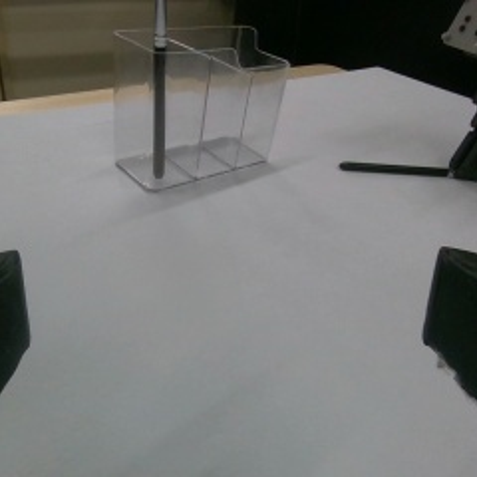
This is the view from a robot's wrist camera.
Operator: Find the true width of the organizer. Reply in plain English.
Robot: I'd put it at 5.2 inches.
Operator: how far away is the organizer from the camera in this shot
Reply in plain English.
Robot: 11.8 inches or so.
